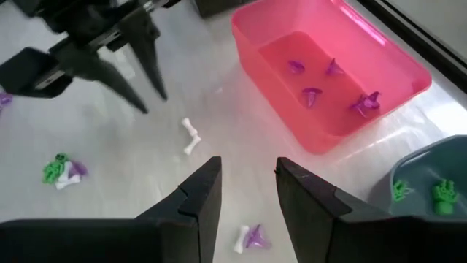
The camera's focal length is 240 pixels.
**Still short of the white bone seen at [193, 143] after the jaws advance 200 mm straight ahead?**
No.

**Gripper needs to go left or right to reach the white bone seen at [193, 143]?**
The side of the gripper that the white bone seen at [193, 143] is on is the left.

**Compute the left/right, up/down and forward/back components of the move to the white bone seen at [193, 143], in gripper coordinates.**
The TCP reaches the white bone seen at [193, 143] after a tool-frame translation of 55 mm to the left, 53 mm down and 150 mm forward.

